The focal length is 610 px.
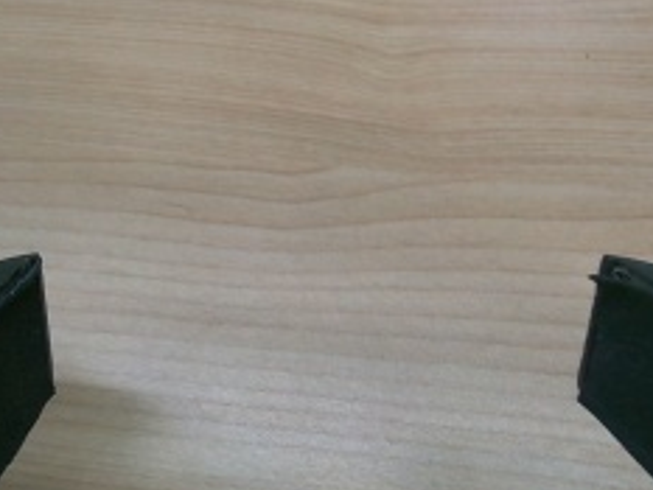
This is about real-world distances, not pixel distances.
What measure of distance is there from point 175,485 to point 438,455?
0.195 feet

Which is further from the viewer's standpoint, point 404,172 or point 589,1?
point 589,1

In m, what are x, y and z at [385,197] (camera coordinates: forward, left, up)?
(0.174, -0.016, 0.013)

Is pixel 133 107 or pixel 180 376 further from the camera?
pixel 133 107

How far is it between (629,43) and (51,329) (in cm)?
19.6

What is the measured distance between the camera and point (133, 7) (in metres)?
0.21

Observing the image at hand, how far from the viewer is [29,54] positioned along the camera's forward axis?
0.20 meters

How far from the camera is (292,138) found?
183mm

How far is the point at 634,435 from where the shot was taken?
88 mm

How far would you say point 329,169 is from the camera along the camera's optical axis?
0.18 m

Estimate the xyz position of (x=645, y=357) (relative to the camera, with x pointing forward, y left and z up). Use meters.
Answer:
(0.084, -0.041, -0.015)

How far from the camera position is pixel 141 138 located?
18.2cm

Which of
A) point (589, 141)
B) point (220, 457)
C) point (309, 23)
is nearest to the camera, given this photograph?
point (220, 457)

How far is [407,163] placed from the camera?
0.588ft

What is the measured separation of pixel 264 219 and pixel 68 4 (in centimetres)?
12.1

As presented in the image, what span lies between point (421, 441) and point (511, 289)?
0.05 meters

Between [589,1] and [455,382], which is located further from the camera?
[589,1]

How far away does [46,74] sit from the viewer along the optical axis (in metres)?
0.20

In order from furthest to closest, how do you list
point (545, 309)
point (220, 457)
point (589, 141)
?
point (589, 141) > point (545, 309) > point (220, 457)

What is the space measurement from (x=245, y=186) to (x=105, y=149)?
0.05m

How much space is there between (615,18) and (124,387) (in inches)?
7.58

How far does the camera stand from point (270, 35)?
20.5 centimetres

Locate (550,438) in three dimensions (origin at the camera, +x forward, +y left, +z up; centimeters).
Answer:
(14.2, -5.0, -4.3)
